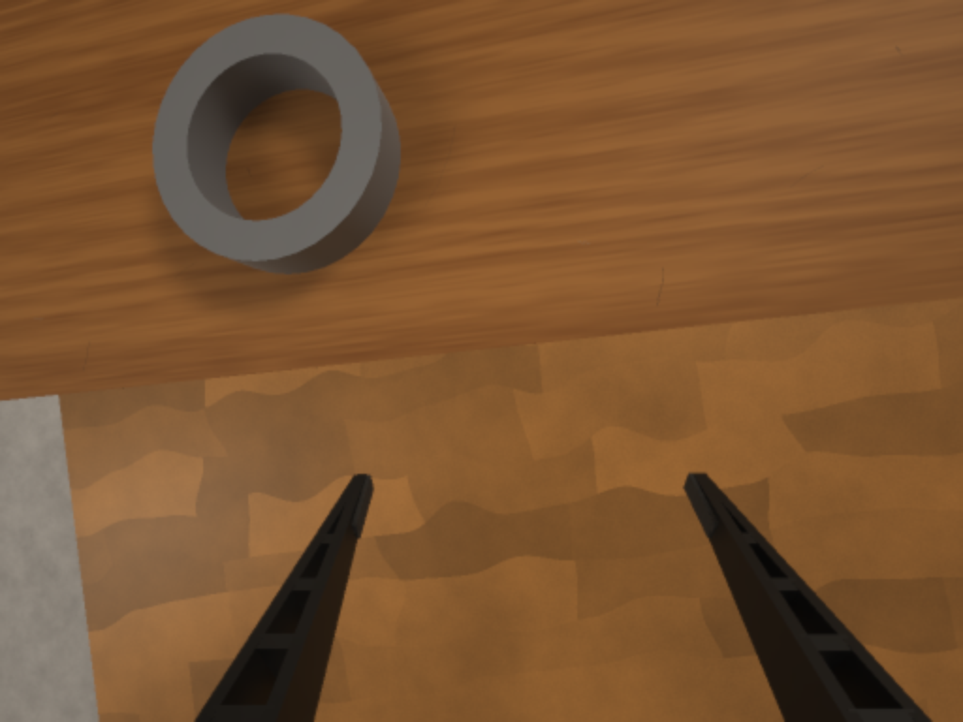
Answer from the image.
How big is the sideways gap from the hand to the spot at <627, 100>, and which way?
0.050 m to the right
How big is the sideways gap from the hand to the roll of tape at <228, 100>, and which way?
0.137 m to the left
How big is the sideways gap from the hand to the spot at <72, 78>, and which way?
0.242 m to the left
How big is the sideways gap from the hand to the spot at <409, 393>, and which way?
0.048 m to the left
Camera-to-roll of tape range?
approximately 0.206 m
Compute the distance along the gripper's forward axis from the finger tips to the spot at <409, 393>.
approximately 0.077 m
